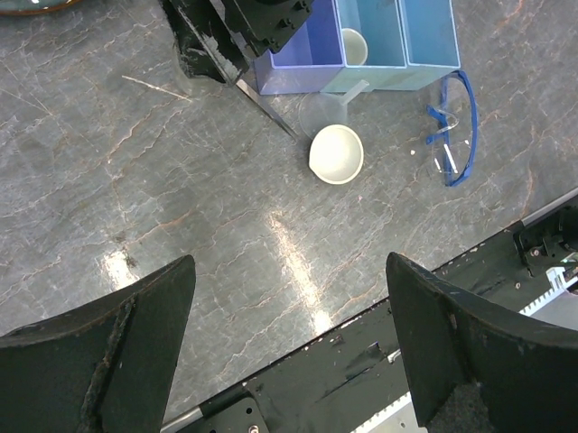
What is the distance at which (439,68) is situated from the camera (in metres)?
0.383

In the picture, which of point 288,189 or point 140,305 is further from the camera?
point 288,189

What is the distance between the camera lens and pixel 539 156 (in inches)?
20.67

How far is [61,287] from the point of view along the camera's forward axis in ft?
1.058

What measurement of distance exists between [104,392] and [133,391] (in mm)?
15

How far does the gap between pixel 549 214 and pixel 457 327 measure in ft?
1.820

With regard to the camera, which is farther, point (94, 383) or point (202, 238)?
point (202, 238)

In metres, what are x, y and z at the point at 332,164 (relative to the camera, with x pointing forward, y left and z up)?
(0.400, -0.044, 0.060)

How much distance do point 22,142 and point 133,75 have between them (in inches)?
4.67

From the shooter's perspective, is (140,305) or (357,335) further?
(357,335)

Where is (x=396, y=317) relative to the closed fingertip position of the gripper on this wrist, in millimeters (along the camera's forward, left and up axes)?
(-17, -40, -19)

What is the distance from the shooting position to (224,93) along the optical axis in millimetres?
380

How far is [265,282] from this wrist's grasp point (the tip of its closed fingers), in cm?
24.1

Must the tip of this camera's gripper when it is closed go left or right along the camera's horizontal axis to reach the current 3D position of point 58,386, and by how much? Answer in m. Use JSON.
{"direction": "left", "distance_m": 0.041}

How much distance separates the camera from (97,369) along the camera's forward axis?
7.5cm

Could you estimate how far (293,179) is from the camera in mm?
399

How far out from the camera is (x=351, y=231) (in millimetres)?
419

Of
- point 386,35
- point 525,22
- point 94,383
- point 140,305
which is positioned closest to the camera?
point 94,383

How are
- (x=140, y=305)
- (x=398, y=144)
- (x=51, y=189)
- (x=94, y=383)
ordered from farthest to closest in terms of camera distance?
1. (x=398, y=144)
2. (x=51, y=189)
3. (x=140, y=305)
4. (x=94, y=383)

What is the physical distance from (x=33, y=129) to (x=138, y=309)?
1.048 feet

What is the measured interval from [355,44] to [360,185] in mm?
159

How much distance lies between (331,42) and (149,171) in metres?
0.226

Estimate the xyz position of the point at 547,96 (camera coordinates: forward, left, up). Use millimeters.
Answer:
(537, -391, 187)

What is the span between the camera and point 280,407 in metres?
0.379

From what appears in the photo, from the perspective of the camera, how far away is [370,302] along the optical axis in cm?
42.2

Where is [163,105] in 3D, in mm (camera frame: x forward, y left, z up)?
(359, 133, 115)

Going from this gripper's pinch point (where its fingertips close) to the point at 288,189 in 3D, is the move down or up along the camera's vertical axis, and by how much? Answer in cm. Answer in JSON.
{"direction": "up", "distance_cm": 5.0}
